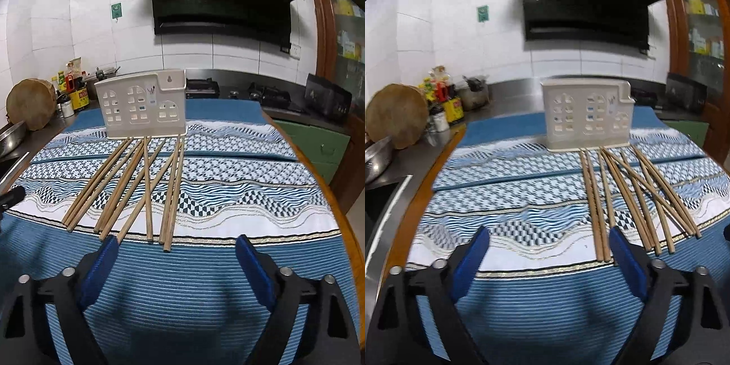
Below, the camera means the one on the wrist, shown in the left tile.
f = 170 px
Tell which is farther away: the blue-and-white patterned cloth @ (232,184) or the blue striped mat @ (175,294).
the blue-and-white patterned cloth

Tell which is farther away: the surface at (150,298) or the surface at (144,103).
the surface at (144,103)

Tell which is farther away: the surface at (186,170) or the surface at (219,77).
the surface at (219,77)

